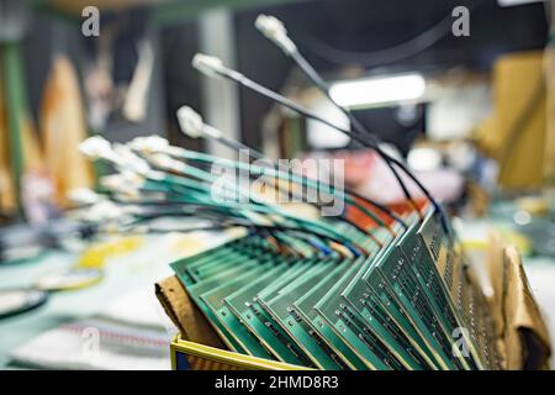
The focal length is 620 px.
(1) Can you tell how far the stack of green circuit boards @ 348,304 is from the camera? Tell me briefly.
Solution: It's about 0.301 m away.
